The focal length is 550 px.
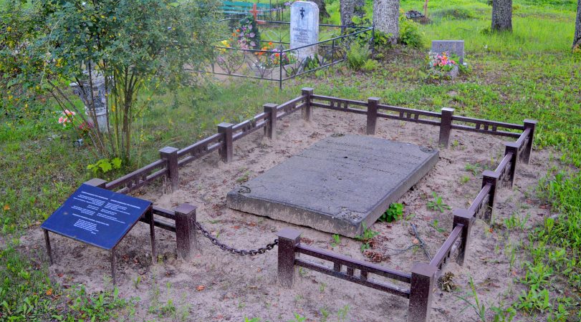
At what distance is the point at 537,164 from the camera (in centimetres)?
741

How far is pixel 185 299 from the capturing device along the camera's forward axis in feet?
14.7

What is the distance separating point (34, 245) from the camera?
5266 mm

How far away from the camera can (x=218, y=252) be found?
5235 millimetres

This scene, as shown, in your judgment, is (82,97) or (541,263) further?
(82,97)

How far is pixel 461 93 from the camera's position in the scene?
10.5 meters

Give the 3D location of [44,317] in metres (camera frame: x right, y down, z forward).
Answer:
(-1.87, 1.19, 4.18)

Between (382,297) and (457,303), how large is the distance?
60 centimetres

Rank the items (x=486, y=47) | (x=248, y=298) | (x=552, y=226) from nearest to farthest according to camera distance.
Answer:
1. (x=248, y=298)
2. (x=552, y=226)
3. (x=486, y=47)

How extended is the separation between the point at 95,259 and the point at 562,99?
859 centimetres

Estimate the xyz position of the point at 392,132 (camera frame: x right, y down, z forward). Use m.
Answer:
(1.64, -0.47, 8.83)

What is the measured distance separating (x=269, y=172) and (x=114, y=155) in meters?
2.00

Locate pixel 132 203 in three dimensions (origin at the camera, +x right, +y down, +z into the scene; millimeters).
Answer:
(-1370, 369, 4760)

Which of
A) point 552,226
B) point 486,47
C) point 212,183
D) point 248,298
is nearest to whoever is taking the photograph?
point 248,298

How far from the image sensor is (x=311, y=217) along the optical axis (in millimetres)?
5604

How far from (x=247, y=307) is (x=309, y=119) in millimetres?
5153

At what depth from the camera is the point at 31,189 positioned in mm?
6470

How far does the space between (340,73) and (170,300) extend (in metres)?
8.67

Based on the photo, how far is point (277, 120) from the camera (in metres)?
8.65

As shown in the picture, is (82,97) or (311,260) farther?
(82,97)

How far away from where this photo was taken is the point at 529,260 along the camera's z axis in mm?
5049

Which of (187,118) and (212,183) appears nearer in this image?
(212,183)

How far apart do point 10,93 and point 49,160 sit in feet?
5.91
